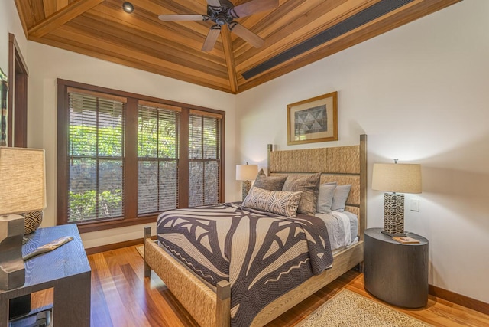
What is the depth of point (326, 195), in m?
2.75
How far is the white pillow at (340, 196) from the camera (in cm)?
285.4
